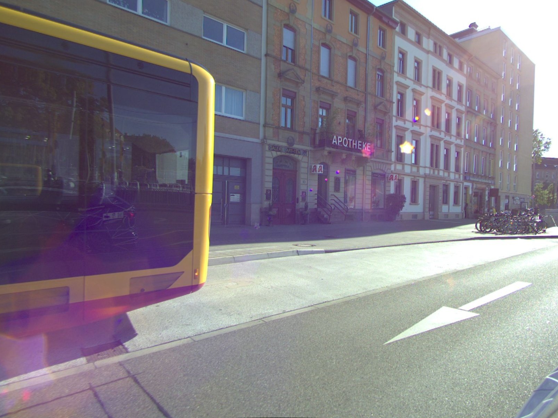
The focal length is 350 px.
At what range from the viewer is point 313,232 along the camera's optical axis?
51.9 feet

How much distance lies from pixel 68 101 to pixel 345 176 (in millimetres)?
21373

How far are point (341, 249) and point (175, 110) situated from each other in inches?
286

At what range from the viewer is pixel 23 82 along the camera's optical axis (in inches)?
123

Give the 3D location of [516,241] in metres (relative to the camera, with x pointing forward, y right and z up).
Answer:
(14.08, 9.67, -1.26)

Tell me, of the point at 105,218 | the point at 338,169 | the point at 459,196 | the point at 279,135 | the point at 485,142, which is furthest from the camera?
the point at 485,142

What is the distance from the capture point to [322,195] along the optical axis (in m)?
23.2

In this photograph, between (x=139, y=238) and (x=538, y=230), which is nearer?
(x=139, y=238)

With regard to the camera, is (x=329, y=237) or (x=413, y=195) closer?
(x=329, y=237)

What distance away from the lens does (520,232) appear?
1752 centimetres

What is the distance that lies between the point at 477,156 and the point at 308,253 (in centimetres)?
3785

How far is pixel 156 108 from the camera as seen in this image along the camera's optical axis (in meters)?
3.94

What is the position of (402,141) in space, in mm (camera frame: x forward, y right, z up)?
(28790, 10330, 5391)

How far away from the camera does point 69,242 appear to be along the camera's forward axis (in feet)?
11.5

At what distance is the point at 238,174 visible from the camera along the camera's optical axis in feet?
62.2

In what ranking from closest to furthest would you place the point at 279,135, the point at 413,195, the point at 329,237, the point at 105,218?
the point at 105,218 → the point at 329,237 → the point at 279,135 → the point at 413,195

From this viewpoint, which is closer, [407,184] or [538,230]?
[538,230]

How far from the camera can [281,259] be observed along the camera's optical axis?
8.31 meters

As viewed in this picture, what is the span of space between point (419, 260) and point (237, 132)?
39.0 feet

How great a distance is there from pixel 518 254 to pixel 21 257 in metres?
12.5

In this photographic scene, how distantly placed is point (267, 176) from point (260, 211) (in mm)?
1912

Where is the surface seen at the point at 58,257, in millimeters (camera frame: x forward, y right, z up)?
(3423, -2174, -465)

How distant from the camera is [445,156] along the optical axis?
33.5 metres
